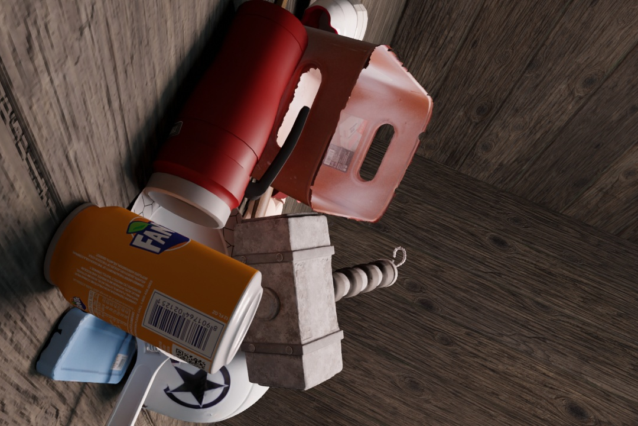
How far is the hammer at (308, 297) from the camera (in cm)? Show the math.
Opposite edges: (312, 212), (312, 388)
Physical size parallel to the image plane ≈ 21.5 cm
Apparent size = 388 - 212 = 176 px
Focal length ≈ 540 px
Distance from the camera = focal length · physical size / apparent size = 540 · 21.5 / 176 = 66.0 cm
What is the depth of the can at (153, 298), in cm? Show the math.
Opposite edges: (53, 238), (248, 329)
Physical size parallel to the image plane ≈ 15.5 cm
Apparent size = √((248 - 53)² + (329 - 238)²) = 215 px
Distance from the camera = focal length · physical size / apparent size = 540 · 15.5 / 215 = 38.9 cm
